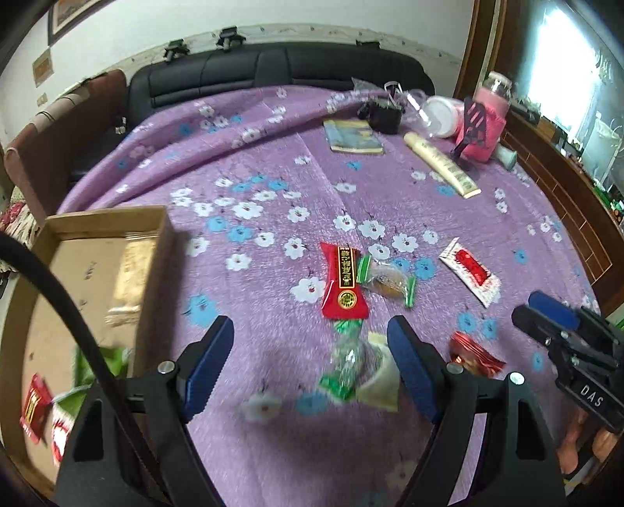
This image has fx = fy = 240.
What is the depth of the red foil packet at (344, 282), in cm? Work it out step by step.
Real size ≈ 5.6 cm
Edges: (343, 246), (345, 319)
Apparent size = √((345 - 343)² + (319 - 246)²) = 73 px
Depth = focal length × real size / apparent size = 240 × 5.6 / 73 = 18.4 cm
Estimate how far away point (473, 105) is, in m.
0.26
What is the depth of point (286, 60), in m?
0.93
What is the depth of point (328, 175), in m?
0.28
